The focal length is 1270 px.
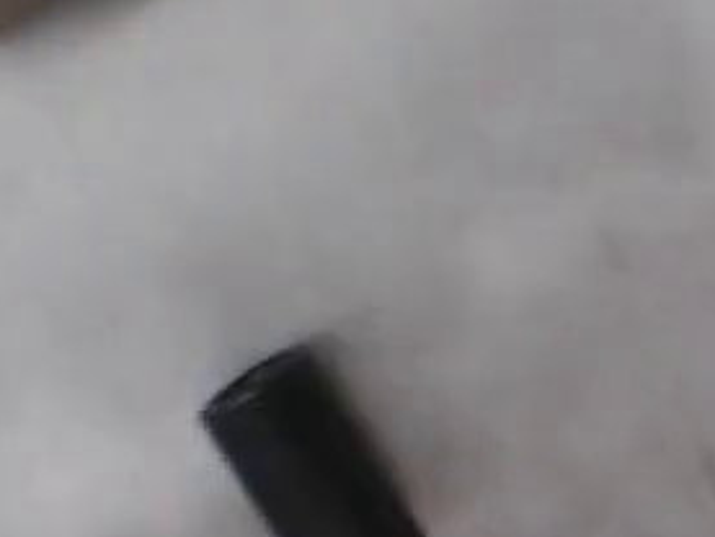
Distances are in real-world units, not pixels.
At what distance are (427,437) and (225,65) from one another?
0.065 meters

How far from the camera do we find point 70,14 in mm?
190

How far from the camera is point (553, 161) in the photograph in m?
0.204

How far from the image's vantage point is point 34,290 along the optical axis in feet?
0.619

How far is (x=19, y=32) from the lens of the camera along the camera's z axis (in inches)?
7.43

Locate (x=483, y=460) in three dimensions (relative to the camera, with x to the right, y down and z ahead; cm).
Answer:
(2.0, 3.1, 20.1)

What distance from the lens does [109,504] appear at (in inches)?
7.48

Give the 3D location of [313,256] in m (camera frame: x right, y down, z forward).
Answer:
(-0.007, -0.002, 0.197)

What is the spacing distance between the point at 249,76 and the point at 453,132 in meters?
0.033

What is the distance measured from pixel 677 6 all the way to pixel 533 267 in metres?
0.049

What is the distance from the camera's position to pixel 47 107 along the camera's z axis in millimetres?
189

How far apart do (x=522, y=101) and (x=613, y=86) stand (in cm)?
1.6

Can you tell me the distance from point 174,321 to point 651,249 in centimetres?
7.8

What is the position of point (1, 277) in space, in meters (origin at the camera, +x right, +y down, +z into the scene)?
(-0.052, 0.001, 0.188)

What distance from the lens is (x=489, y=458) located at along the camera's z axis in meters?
0.201

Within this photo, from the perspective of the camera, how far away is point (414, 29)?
200 mm

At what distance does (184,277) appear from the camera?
193 millimetres

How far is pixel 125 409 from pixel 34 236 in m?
0.029
